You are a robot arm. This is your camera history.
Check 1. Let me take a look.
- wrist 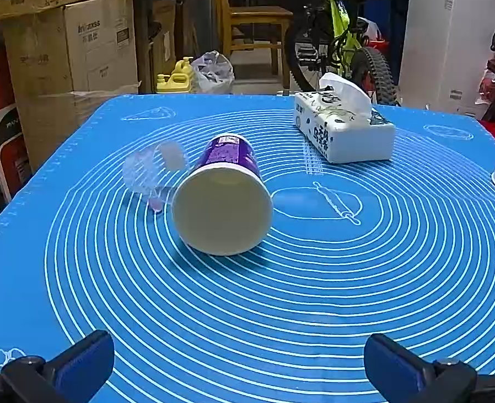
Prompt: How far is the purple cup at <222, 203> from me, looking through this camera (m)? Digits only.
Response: 0.324

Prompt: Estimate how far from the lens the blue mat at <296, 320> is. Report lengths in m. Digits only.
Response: 0.287

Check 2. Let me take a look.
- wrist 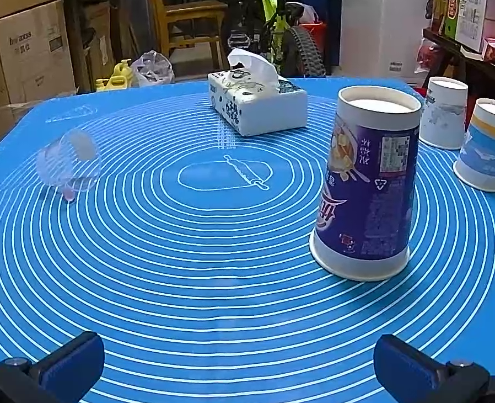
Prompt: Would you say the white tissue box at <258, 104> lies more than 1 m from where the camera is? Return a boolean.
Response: false

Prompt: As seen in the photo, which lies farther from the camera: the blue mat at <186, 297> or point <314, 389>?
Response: blue mat at <186, 297>

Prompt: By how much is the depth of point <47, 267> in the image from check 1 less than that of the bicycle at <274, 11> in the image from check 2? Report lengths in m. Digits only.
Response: 0.976

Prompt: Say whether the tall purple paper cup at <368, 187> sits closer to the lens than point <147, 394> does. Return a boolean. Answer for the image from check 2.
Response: false

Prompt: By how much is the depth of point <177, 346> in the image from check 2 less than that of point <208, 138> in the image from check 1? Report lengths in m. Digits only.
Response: 0.307

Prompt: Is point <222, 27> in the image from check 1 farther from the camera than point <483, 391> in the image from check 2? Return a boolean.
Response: true

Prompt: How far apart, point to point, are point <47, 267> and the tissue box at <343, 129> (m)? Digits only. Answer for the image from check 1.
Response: 0.350

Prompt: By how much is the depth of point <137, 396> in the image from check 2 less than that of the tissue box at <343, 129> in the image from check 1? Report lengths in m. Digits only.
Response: 0.260

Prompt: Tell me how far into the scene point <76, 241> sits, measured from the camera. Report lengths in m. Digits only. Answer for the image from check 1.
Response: 0.360

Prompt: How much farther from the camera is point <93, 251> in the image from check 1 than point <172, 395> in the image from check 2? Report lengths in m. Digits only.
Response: 0.135

